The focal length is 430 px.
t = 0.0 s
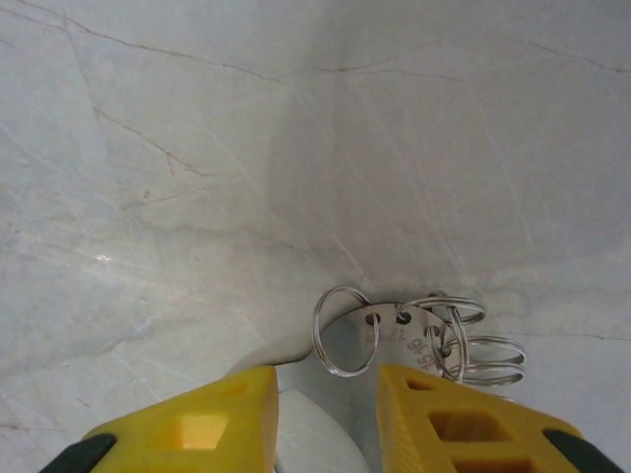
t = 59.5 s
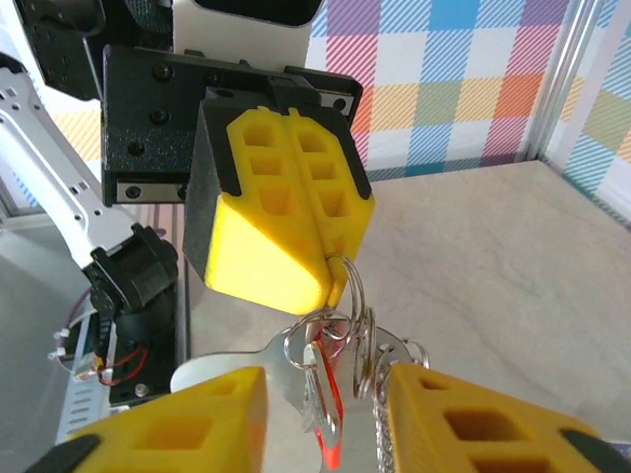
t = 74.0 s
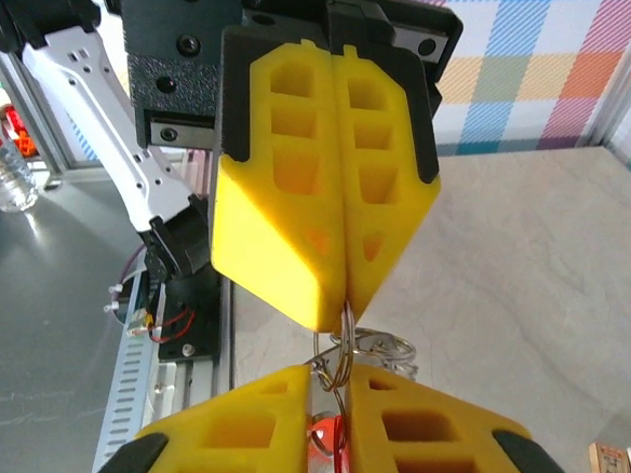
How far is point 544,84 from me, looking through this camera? 764 mm
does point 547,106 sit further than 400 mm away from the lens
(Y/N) Y
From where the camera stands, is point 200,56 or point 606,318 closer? point 200,56
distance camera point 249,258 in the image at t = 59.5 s 116 mm
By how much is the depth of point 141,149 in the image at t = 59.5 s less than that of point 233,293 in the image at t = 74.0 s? 408 mm
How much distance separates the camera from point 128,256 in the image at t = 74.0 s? 603 mm
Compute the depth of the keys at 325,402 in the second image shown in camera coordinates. 113 mm
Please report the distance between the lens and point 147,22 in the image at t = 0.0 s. 86 mm
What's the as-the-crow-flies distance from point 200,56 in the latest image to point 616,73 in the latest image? 906 mm
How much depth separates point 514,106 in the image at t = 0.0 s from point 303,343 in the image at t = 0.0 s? 25 mm
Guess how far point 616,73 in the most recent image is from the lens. 763 mm
